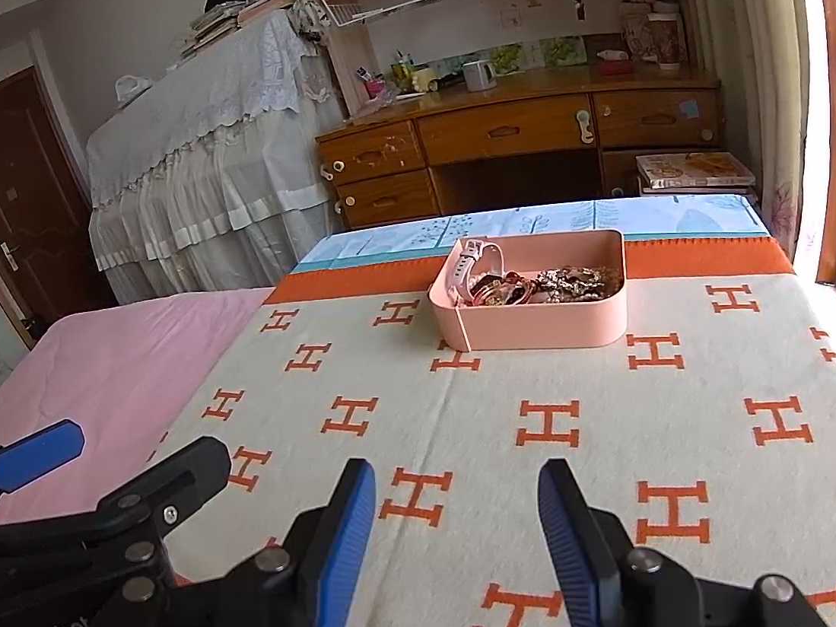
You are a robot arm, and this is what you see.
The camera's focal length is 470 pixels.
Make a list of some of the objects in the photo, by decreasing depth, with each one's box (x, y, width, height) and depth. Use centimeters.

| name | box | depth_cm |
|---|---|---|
| white lace cover | [87, 10, 232, 197] | 127.8 |
| white mug | [463, 60, 33, 31] | 117.5 |
| wooden desk | [317, 66, 406, 162] | 112.5 |
| book | [636, 151, 119, 40] | 86.2 |
| pink storage box | [428, 230, 200, 121] | 36.7 |

